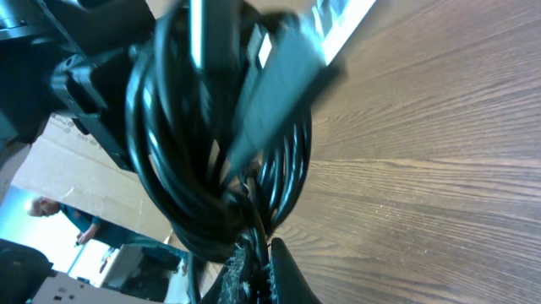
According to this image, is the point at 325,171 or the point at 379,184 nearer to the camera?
the point at 379,184

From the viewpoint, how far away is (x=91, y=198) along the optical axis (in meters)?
0.832

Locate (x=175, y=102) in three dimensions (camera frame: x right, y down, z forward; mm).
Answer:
(-25, -13, 75)

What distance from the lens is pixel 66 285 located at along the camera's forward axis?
1.145 feet

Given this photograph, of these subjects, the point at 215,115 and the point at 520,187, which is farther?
the point at 520,187

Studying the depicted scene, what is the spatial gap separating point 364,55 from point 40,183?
37.90 inches

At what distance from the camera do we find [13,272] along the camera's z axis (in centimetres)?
31.8

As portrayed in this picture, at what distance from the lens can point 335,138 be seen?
0.620 m

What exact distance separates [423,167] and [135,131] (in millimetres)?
421

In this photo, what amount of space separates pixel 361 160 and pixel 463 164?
17.9 centimetres

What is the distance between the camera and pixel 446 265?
1.037 ft

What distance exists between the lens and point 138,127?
78 millimetres

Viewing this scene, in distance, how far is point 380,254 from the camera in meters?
0.389

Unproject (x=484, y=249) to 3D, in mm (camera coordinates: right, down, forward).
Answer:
(235, 107, 295)

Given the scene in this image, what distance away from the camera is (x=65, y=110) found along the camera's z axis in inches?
7.93

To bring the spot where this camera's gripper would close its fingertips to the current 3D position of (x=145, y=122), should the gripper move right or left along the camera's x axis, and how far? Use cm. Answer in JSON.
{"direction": "left", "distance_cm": 3.4}

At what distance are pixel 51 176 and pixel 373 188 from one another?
86.9cm

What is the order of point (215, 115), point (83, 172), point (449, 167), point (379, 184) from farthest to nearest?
point (83, 172) > point (379, 184) > point (449, 167) > point (215, 115)

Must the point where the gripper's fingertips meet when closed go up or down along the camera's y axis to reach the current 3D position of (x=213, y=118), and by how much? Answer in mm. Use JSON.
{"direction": "up", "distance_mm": 44}

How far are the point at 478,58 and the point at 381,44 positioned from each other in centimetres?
26.6

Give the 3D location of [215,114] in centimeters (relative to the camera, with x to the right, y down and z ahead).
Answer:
(-1.5, -1.0, 7.7)

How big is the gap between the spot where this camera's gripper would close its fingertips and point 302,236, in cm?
47.6

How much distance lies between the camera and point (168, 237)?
3.031 ft

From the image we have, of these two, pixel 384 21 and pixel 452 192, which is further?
pixel 384 21

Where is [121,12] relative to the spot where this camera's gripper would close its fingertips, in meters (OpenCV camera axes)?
(-0.075, -0.106, 0.045)

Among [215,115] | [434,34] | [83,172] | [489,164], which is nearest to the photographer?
[215,115]

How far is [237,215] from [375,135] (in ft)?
1.544
